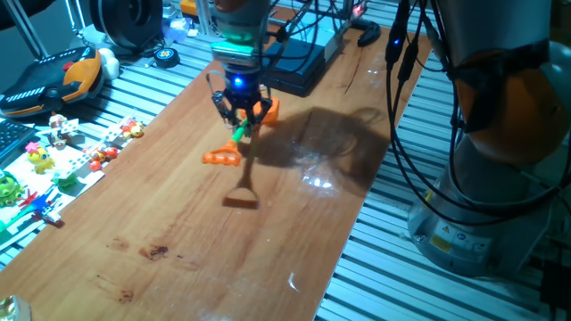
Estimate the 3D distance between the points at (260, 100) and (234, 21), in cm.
19.2
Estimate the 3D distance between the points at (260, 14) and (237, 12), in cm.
4.4
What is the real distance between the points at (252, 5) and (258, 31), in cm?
5.5
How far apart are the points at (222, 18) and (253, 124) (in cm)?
25.5
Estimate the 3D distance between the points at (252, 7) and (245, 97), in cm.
21.1
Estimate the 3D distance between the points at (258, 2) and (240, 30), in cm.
6.3
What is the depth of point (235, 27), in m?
0.765
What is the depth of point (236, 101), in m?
0.897
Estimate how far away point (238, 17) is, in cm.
75.0
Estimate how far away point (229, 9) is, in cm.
74.3
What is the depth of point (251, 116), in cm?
91.8
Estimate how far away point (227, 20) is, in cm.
76.3
